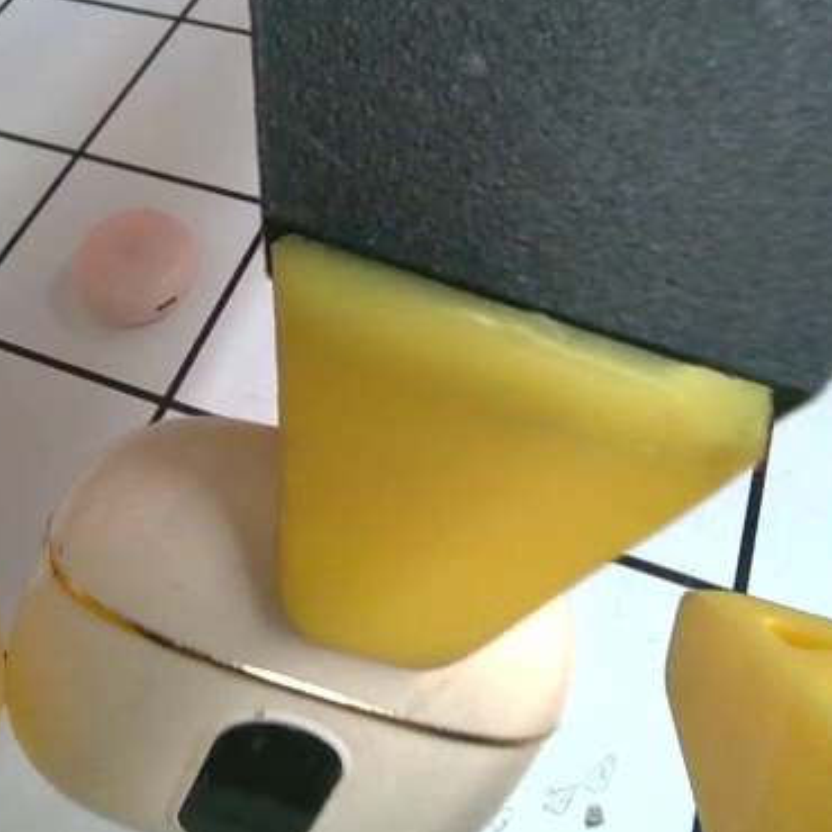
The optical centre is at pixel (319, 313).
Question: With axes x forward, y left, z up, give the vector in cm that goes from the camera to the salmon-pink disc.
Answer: (34.0, 7.0, 1.9)

